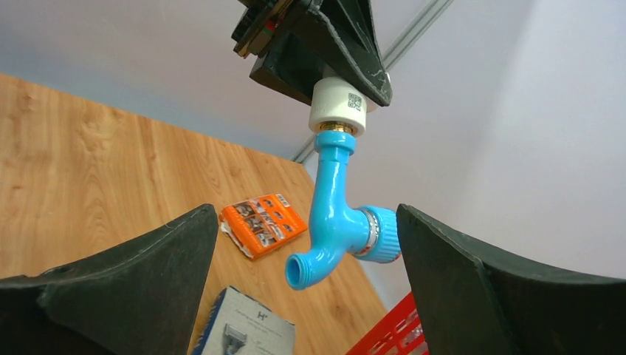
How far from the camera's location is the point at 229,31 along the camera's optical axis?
2.005ft

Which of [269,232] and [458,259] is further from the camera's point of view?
[269,232]

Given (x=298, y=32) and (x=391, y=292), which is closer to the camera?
(x=391, y=292)

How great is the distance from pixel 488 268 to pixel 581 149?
25.68 inches

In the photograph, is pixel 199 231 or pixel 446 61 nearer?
pixel 199 231

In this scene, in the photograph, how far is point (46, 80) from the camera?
53.4 centimetres

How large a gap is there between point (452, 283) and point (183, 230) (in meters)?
0.076

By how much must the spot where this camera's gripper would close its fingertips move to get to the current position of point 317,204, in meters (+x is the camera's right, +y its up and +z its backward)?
(0.010, 0.002, -0.031)

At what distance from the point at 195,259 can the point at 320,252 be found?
3.57 inches

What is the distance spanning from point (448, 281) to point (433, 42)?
2.705 ft

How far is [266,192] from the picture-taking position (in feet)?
2.292

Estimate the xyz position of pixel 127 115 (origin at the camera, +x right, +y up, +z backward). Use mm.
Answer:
(-333, 109, -574)

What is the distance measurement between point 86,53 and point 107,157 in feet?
0.660

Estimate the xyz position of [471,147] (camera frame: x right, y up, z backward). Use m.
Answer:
(0.341, 0.059, -0.665)

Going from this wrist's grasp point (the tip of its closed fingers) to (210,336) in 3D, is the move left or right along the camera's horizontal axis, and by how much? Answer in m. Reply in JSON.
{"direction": "left", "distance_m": 0.025}

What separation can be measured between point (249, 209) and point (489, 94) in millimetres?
546

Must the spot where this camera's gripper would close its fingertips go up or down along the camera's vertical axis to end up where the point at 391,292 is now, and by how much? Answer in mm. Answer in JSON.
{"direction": "down", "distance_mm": 23}

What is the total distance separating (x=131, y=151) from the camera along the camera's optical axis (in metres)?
0.516

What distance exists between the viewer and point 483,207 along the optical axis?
62.9cm

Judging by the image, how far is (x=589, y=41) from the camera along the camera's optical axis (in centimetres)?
56.6

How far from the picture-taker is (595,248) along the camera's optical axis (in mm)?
513

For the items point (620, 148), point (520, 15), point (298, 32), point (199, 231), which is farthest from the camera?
point (520, 15)

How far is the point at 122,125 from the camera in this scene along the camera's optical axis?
21.54 inches

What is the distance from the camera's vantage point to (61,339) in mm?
45

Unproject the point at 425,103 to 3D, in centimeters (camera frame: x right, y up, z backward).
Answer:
(27.5, 17.2, -75.0)

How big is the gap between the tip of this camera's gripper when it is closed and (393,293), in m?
0.058

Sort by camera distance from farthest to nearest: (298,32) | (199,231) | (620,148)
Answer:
(620,148) > (298,32) > (199,231)
